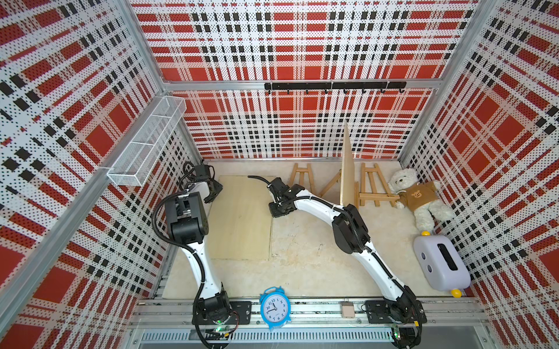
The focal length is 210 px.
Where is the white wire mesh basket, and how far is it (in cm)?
(133, 167), 69.2 cm
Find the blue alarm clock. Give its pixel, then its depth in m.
(275, 304), 0.747 m
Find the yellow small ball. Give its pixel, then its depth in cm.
(456, 293), 74.1 cm
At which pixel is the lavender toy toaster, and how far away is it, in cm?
(440, 261), 77.3 cm
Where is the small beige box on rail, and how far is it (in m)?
(347, 308), 0.747 m
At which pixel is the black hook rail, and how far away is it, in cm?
(305, 85), 89.5 cm
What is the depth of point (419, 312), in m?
0.747
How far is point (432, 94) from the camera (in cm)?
96.4
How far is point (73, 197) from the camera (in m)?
0.551
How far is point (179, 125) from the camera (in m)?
1.047
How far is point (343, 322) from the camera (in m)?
0.741
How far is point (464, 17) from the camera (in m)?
0.751
